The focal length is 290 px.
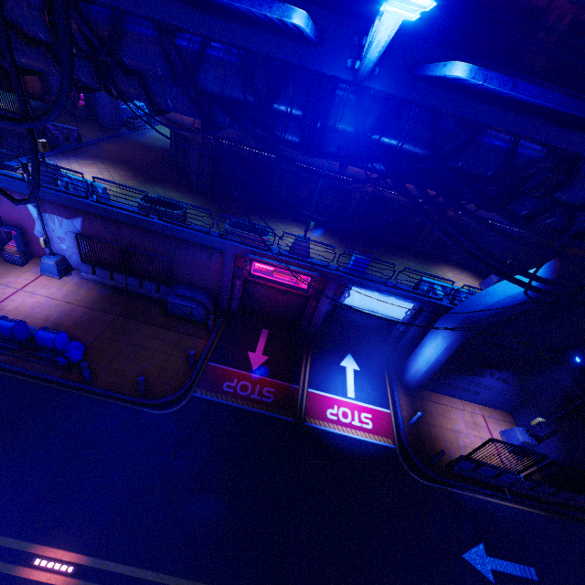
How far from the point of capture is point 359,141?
19.2ft

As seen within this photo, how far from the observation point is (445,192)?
6.87 metres

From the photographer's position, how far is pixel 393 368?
55.3ft

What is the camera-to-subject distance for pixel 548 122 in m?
4.45

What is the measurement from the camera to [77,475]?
980 cm

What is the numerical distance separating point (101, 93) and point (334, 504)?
2998 centimetres

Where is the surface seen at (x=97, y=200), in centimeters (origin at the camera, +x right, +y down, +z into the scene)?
(-930, -438, 1395)

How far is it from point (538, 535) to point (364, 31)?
18.1 m

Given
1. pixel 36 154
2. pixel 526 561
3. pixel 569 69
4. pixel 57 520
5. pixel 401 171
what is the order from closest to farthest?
pixel 36 154 → pixel 401 171 → pixel 57 520 → pixel 526 561 → pixel 569 69

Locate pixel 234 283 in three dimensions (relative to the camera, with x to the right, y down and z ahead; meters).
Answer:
(-3.17, -0.47, 15.99)

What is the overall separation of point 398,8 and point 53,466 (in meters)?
14.1

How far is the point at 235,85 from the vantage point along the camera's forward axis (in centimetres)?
562

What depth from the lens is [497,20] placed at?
13.0 metres

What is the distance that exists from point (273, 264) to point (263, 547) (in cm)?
1076

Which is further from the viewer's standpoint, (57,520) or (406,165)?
(57,520)

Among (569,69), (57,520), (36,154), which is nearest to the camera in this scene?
(36,154)

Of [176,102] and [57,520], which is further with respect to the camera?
[57,520]

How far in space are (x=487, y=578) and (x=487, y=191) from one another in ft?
43.4

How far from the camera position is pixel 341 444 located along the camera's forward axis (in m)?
12.9

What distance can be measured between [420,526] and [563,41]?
2156 cm

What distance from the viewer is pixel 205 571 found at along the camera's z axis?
8.80m

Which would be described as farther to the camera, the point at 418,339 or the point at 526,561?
the point at 418,339

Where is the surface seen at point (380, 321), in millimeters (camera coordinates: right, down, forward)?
(5103, 1666, 16922)
